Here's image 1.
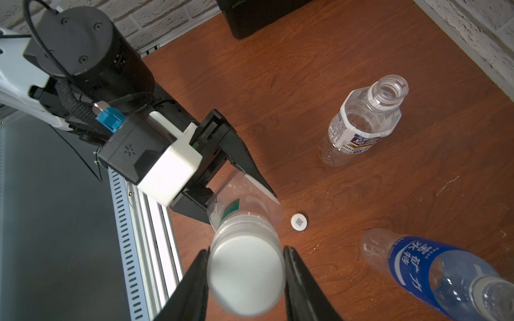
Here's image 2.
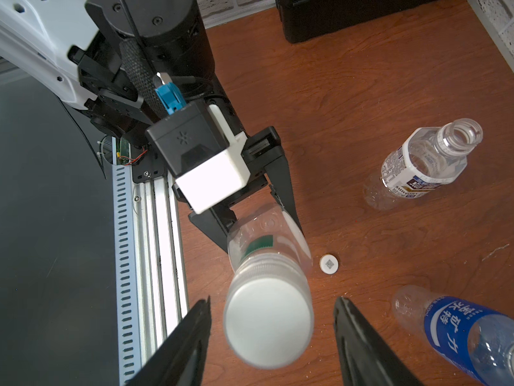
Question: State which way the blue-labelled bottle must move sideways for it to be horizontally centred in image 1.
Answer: left

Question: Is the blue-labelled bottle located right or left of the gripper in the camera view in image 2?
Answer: right

